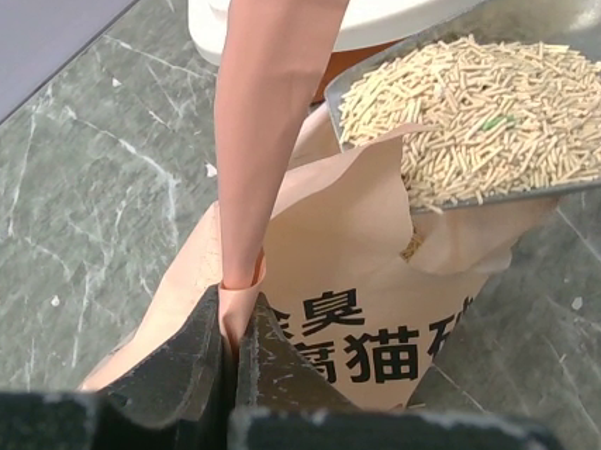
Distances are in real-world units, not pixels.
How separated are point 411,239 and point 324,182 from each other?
0.040 metres

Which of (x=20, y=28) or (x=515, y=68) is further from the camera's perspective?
(x=20, y=28)

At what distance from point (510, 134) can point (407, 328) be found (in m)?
0.074

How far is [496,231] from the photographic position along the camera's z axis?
0.617 feet

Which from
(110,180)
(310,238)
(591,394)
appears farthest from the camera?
(110,180)

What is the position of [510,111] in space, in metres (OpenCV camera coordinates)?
(0.071, -0.039, 0.193)

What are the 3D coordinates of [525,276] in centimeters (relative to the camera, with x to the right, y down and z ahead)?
(13.9, 3.2, 35.0)

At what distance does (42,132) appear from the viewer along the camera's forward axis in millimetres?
587

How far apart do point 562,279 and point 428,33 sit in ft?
0.678

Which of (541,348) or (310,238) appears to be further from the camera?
(541,348)

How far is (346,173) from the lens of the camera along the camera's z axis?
15.2 cm

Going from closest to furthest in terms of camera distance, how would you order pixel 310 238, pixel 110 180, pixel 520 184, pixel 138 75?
pixel 310 238 → pixel 520 184 → pixel 110 180 → pixel 138 75

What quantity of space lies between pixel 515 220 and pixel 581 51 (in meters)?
0.073

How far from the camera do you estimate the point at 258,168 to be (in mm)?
113

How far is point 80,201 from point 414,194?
0.417 meters

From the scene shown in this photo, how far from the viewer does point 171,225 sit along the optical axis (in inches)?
18.23

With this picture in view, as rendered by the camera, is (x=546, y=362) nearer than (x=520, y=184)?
No

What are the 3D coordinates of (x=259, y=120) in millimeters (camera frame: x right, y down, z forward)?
(-8, -21, 109)

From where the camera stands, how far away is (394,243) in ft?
0.558

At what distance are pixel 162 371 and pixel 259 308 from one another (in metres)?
0.041

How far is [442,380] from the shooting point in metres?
0.334

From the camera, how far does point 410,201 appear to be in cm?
17.5

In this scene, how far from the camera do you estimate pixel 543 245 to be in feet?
1.167
